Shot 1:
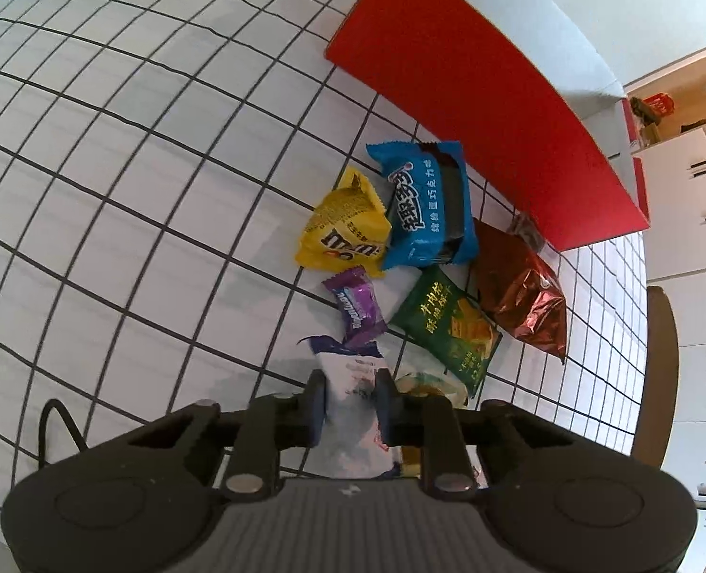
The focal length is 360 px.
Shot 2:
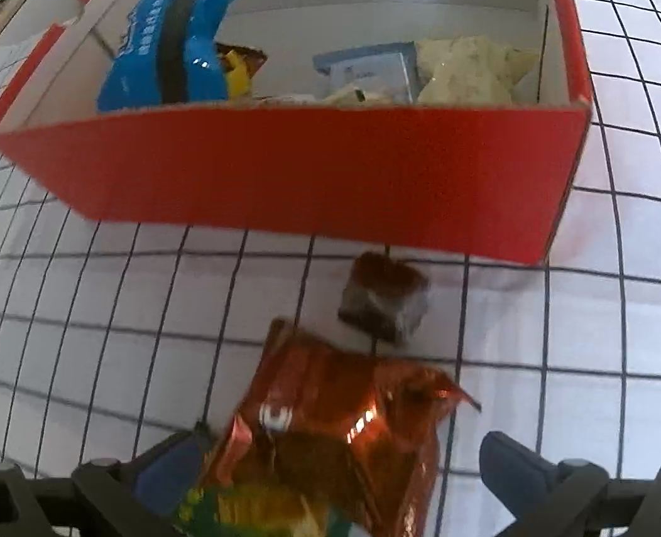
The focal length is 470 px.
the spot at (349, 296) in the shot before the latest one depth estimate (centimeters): 19.0
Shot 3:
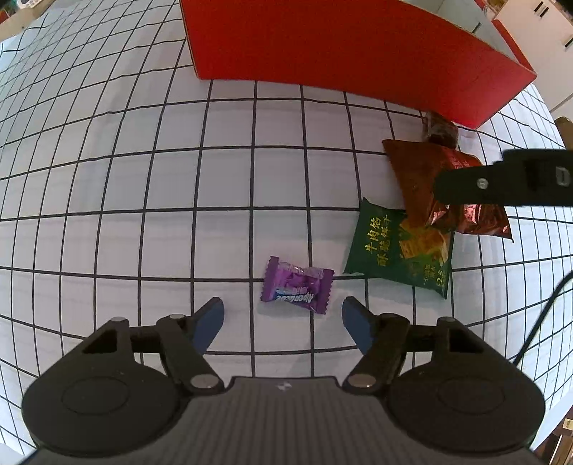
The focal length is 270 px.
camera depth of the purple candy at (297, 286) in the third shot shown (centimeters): 15.9
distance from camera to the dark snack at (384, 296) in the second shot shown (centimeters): 18.5
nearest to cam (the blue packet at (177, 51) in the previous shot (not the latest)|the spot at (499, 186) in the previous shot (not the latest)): spot at (499, 186) in the previous shot (not the latest)
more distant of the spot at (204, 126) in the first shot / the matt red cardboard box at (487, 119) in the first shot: matt red cardboard box at (487, 119) in the first shot
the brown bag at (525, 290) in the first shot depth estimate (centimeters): 20.9
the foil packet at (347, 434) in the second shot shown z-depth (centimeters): 14.0
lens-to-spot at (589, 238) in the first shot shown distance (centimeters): 26.6
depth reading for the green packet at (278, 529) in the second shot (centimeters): 16.7
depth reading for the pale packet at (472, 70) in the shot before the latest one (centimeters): 20.5
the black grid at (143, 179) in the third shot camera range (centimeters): 17.2
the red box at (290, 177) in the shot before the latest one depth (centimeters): 17.5
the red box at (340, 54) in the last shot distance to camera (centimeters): 15.6
